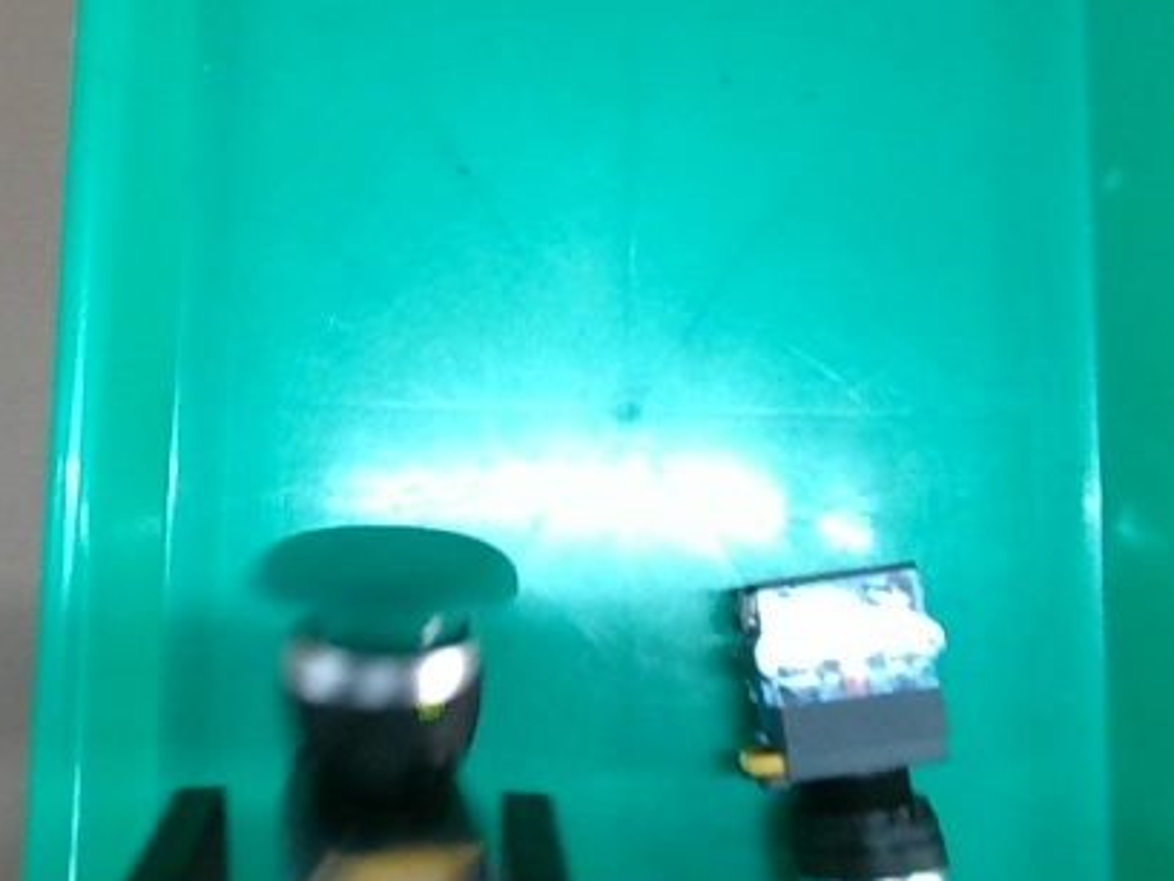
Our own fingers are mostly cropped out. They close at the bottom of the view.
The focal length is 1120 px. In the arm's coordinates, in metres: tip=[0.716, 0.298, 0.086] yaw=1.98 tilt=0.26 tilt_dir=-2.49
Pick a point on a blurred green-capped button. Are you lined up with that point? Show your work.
Blurred green-capped button: at (386, 710)
Spot straight below the gripper: (367, 859)
Offset right in the image ≈ 0.003 m
Offset up in the image ≈ 0.022 m
Image right, in the arm's axes = (cos(yaw), sin(yaw)) = (cos(1.98), sin(1.98)) = (-0.398, 0.917)
Image up, in the arm's axes = (-sin(yaw), cos(yaw)) = (-0.917, -0.398)
Move = offset right × image right + offset up × image up = 0.003 × (-0.398, 0.917) + 0.022 × (-0.917, -0.398) = (-0.021, -0.006) m
Goal = tip + move = (0.716, 0.298) + (-0.021, -0.006) = (0.695, 0.292) m
Distance to move = √((-0.021)² + (-0.006)²) = 0.022 m
Lined up (within 0.02 m)? 0.022 ≥ 0.02, so no
